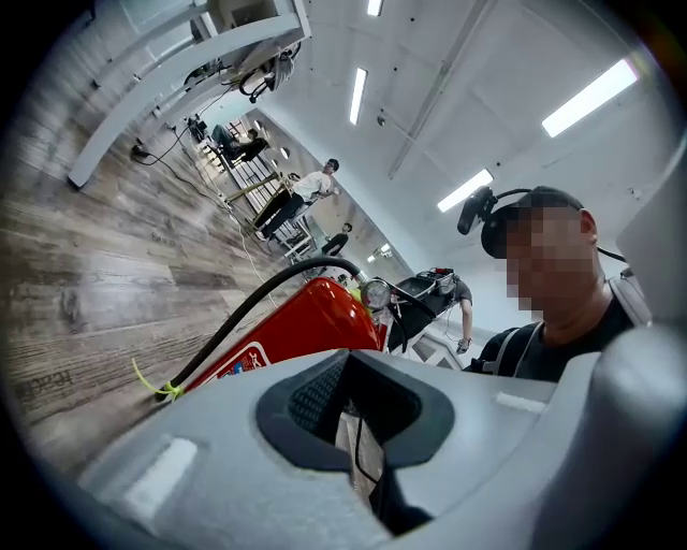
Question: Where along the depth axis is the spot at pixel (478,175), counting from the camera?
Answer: 162.7 cm

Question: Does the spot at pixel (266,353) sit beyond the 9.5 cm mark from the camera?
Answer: yes

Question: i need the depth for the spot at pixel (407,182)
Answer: 347.1 cm

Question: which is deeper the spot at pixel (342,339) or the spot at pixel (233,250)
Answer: the spot at pixel (233,250)

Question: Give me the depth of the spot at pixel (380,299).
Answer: 18.8 cm

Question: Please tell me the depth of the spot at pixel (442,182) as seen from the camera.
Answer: 270.3 cm

